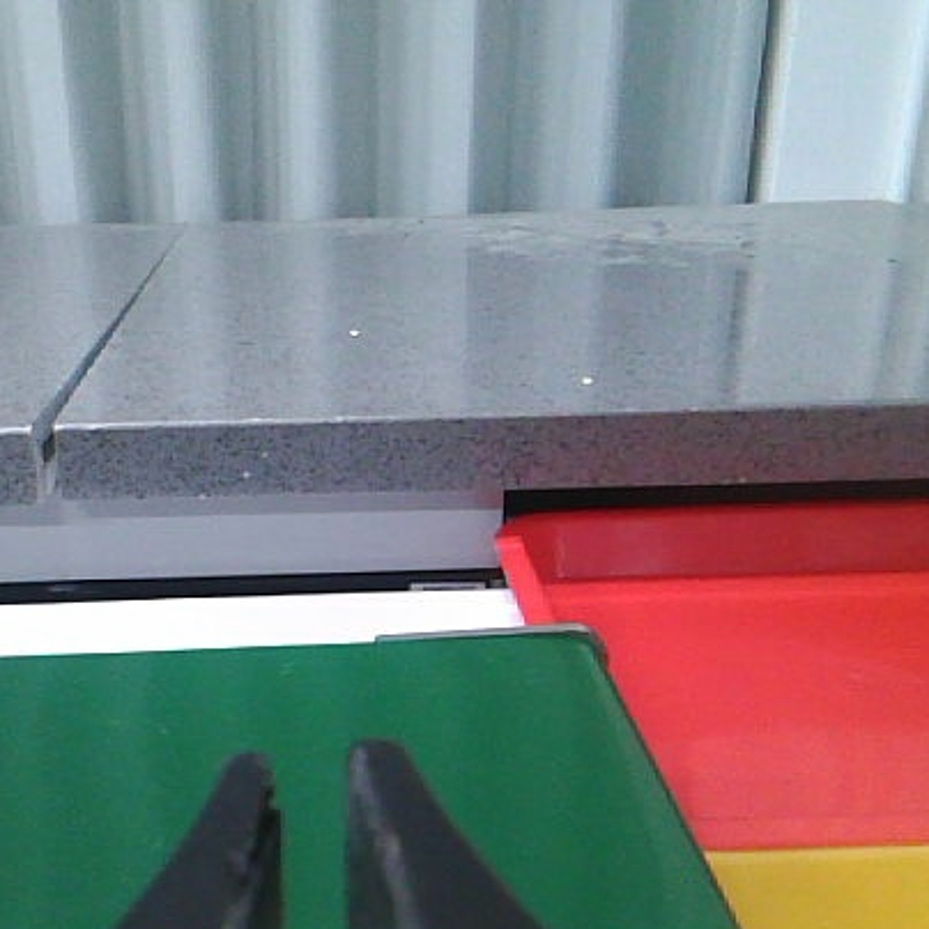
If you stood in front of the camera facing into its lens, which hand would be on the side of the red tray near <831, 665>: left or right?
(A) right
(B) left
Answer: (B)
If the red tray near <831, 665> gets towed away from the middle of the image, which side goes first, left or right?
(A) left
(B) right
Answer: (B)
